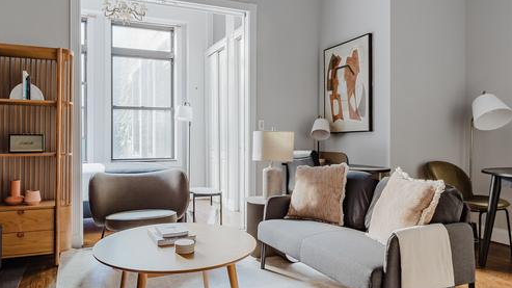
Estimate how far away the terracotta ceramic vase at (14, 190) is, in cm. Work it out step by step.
Endpoints: (14, 179), (14, 205)
True span ≈ 21.5 cm
Apparent span = 205 - 179 = 26 px
Focal length ≈ 400 px
Depth = focal length · true span / apparent span = 400 · 21.5 / 26 = 330.8 cm
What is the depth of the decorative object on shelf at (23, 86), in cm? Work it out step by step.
Endpoints: (9, 97), (44, 97)
True span ≈ 29.7 cm
Apparent span = 44 - 9 = 35 px
Depth = focal length · true span / apparent span = 400 · 29.7 / 35 = 339.4 cm
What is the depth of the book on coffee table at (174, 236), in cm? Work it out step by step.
Endpoints: (150, 236), (195, 234)
True span ≈ 26.9 cm
Apparent span = √((195 - 150)² + (236 - 234)²) = 45 px
Depth = focal length · true span / apparent span = 400 · 26.9 / 45 = 239.1 cm
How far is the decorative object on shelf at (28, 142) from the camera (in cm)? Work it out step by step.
Endpoints: (8, 143), (44, 143)
True span ≈ 30.6 cm
Apparent span = 44 - 8 = 36 px
Depth = focal length · true span / apparent span = 400 · 30.6 / 36 = 340.0 cm
